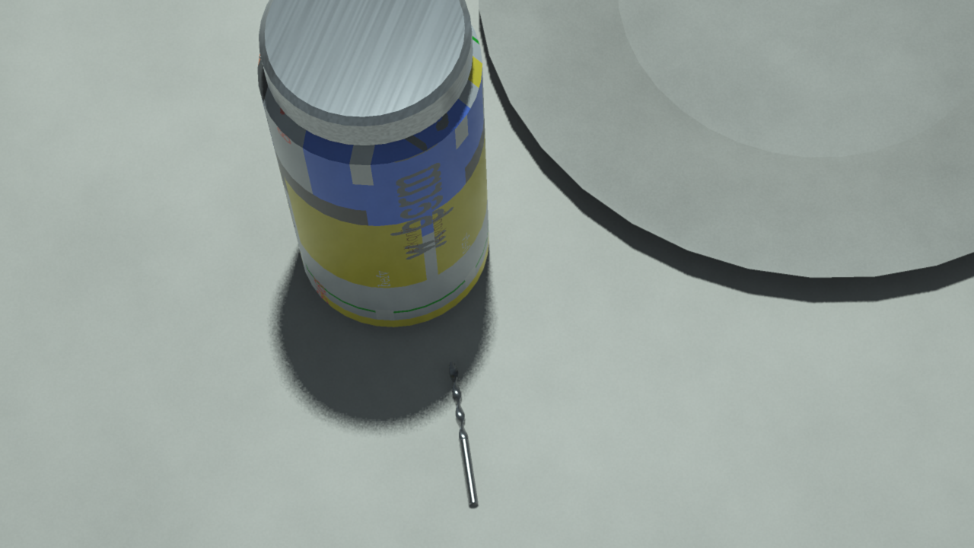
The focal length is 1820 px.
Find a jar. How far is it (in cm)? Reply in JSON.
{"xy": [380, 150], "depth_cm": 53.1}
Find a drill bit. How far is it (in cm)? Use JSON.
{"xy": [463, 439], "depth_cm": 62.4}
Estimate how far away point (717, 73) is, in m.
0.684
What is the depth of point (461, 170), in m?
0.563
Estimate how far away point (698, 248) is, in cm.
64.1
